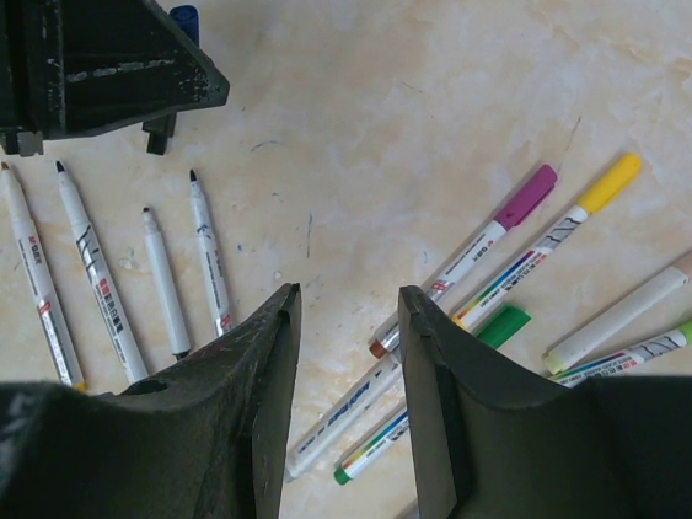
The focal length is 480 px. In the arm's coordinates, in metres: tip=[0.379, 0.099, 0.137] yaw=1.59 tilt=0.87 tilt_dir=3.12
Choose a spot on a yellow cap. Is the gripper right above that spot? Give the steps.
Yellow cap: pixel (616, 180)
Going straight down, the gripper lands at: (342, 263)
Error right in the image ≈ 0.152 m
Error up in the image ≈ 0.047 m
Image right, in the arm's axes = (cos(yaw), sin(yaw)) = (cos(1.59), sin(1.59)) = (-0.019, 1.000)
Image up, in the arm's axes = (-sin(yaw), cos(yaw)) = (-1.000, -0.019)
Move = error right * image right + error up * image up = 0.152 * (-0.019, 1.000) + 0.047 * (-1.000, -0.019) = (-0.050, 0.151) m
Goal = tip + move = (0.379, 0.099) + (-0.050, 0.151) = (0.329, 0.250) m
Distance to move = sqrt((-0.050)^2 + 0.151^2) = 0.159 m
Lined up (within 0.02 m)? 0.159 >= 0.02, so no
